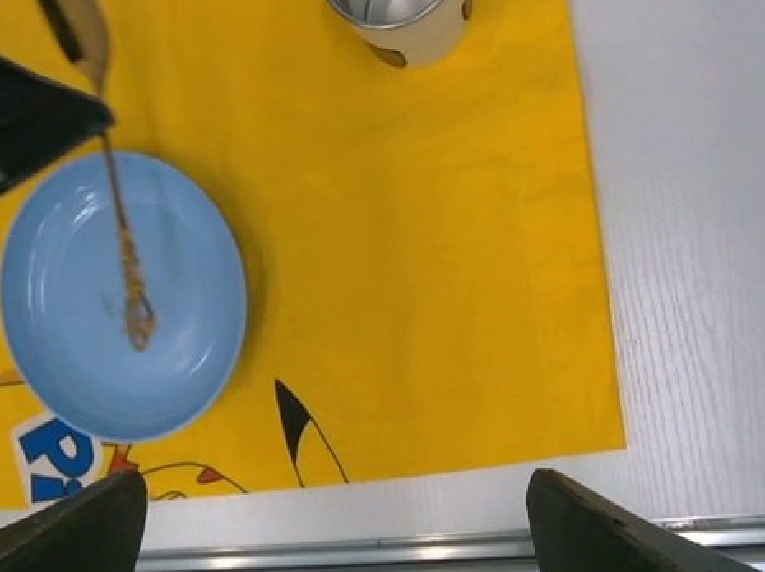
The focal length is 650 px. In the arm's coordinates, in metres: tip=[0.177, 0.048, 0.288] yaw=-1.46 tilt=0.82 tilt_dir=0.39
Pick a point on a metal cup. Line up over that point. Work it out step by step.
Metal cup: at (410, 25)
Spot straight below the gripper: (459, 378)
Offset right in the image ≈ -0.021 m
Offset up in the image ≈ 0.183 m
Image right, in the arm's axes = (cos(yaw), sin(yaw)) = (cos(-1.46), sin(-1.46)) = (0.111, -0.994)
Image up, in the arm's axes = (-sin(yaw), cos(yaw)) = (0.994, 0.111)
Move = offset right × image right + offset up × image up = -0.021 × (0.111, -0.994) + 0.183 × (0.994, 0.111) = (0.180, 0.041) m
Goal = tip + move = (0.177, 0.048) + (0.180, 0.041) = (0.357, 0.089) m
Length of the move = √(0.180² + 0.041²) = 0.185 m
Lined up already (within 0.02 m)? 0.185 ≥ 0.02, so no
